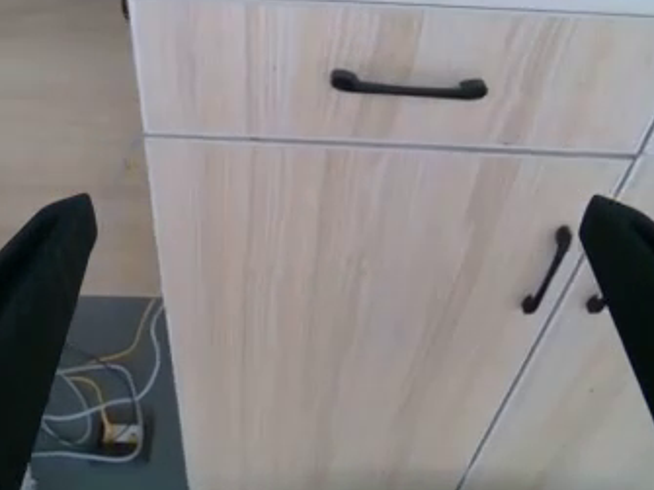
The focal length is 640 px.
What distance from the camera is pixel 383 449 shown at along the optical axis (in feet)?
3.224

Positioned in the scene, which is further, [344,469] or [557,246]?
[344,469]

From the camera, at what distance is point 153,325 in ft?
4.498

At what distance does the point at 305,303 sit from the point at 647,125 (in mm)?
384

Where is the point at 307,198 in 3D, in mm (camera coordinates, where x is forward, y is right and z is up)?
(629, -18, 45)

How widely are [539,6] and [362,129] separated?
0.171 m

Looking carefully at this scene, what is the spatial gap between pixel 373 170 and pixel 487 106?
0.115 meters

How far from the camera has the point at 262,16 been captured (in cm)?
49.9

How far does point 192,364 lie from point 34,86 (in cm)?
57.2

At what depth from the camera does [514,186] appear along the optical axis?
630 millimetres

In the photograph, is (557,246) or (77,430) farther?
(77,430)

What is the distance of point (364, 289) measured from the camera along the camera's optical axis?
0.726 metres

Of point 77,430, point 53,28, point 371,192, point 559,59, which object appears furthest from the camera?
point 77,430

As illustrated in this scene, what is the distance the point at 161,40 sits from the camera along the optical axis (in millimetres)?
508

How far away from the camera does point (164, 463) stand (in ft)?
3.906

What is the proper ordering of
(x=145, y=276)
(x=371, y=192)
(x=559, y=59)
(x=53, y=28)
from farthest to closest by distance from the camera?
(x=145, y=276) → (x=53, y=28) → (x=371, y=192) → (x=559, y=59)

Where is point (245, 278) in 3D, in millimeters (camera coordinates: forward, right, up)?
(706, -88, -37)

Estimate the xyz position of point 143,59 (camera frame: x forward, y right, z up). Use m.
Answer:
(0.517, -0.147, 0.150)

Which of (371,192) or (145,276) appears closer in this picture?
(371,192)

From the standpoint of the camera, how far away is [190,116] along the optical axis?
55.7 centimetres

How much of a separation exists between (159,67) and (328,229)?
0.234 metres

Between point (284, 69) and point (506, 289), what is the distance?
1.206ft

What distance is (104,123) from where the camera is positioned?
1.110 meters
